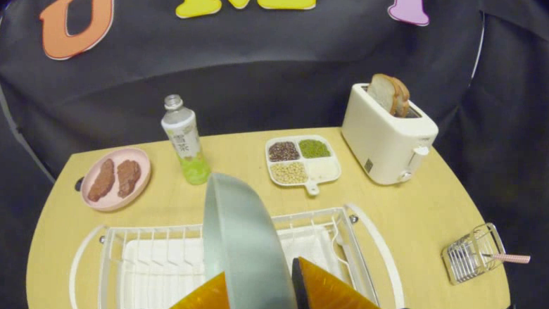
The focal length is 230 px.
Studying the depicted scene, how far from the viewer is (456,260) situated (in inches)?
11.56

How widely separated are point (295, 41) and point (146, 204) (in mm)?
580

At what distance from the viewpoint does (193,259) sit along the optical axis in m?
0.328

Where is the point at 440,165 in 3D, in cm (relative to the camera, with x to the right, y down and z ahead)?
(53.5, 2.5, 58.7)

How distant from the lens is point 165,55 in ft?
1.603

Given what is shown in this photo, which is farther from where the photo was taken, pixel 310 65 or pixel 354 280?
pixel 310 65

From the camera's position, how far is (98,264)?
0.287 meters

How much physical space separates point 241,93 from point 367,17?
0.450 meters

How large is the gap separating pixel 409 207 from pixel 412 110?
25.8cm

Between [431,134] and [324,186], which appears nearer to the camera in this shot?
[431,134]

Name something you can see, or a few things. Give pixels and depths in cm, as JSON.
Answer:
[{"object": "bench", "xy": [418, 217], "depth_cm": 42.1}]

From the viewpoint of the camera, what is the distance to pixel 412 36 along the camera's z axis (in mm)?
517

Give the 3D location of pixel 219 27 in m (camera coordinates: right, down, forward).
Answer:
(-0.137, -0.369, 0.470)

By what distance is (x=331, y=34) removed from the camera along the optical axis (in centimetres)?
52.1

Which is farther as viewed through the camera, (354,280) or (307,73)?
(307,73)

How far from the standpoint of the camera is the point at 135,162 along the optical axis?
50.1cm

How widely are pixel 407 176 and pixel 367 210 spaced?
5.39 inches

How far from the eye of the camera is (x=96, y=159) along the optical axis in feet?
1.754
